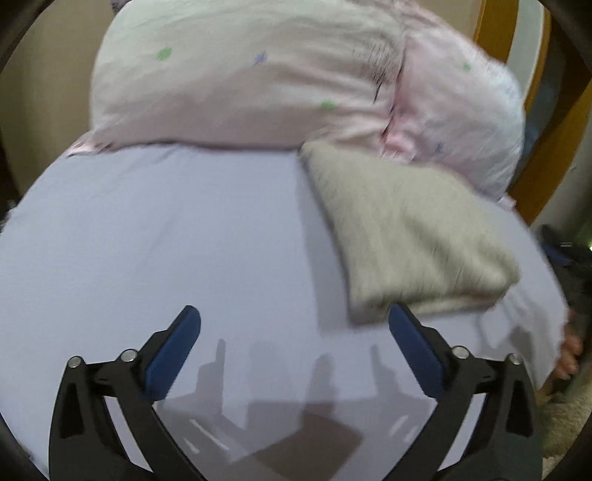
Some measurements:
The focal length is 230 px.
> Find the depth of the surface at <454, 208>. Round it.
The surface at <454, 208> sits about 0.18 m away.
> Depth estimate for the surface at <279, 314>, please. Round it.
It's roughly 0.16 m from the lens.
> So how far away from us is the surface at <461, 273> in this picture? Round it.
I'd say 0.15 m.
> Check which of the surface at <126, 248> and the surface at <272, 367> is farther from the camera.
The surface at <126, 248>, by depth.
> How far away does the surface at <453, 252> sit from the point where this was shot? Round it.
About 0.15 m from the camera.
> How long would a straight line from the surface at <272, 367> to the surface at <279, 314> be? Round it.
approx 0.04 m
